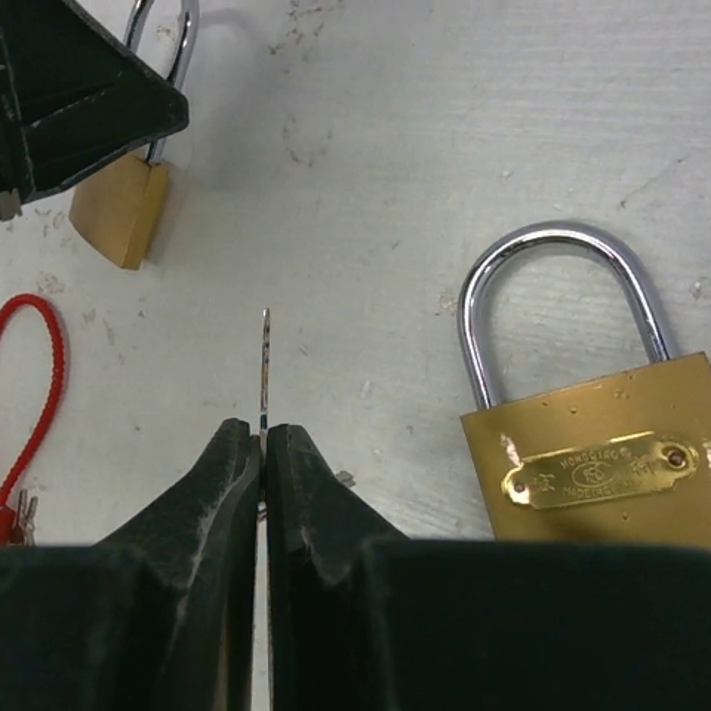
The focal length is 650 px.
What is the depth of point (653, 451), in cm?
16.6
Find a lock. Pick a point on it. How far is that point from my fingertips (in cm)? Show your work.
Where the fingertips would meet: at (262, 433), depth ≈ 14.9 cm
Lock: at (609, 459), depth ≈ 17.1 cm
Forward = object depth − fingertip depth = 17.1 − 14.9 = 2.2 cm
Right of the fingertips ≈ 9.2 cm
Down from the fingertips ≈ 1.0 cm
Total distance = √(forward² + right² + down²) = √(2.2² + 9.2² + 1.0²) = 9.5 cm
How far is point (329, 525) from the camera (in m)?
0.086
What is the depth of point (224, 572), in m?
0.079
